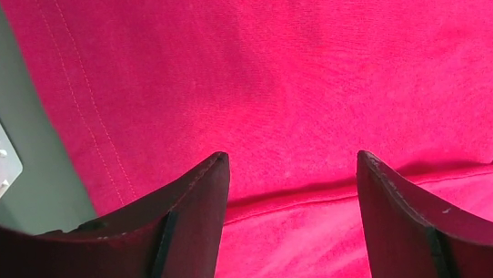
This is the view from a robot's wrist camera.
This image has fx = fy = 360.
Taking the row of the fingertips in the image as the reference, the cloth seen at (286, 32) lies above it.
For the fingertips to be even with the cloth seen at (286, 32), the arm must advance 56mm.
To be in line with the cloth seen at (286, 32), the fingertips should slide 3mm to the left.
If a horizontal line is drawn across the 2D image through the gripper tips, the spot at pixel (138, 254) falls below it.
